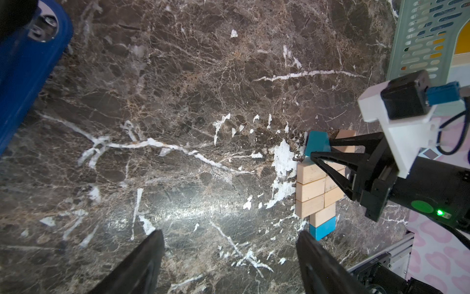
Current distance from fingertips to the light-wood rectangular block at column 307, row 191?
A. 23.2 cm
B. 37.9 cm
A
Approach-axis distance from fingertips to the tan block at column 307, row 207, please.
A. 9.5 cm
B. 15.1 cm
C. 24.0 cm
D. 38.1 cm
B
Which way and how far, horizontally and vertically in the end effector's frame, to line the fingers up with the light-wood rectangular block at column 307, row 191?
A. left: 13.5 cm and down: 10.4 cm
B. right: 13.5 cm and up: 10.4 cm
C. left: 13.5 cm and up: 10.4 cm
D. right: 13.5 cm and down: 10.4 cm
D
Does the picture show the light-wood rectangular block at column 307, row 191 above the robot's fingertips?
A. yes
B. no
A
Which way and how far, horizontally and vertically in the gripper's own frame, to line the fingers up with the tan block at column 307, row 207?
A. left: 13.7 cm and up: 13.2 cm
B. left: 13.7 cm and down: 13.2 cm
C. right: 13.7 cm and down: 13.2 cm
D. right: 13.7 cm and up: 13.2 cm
C
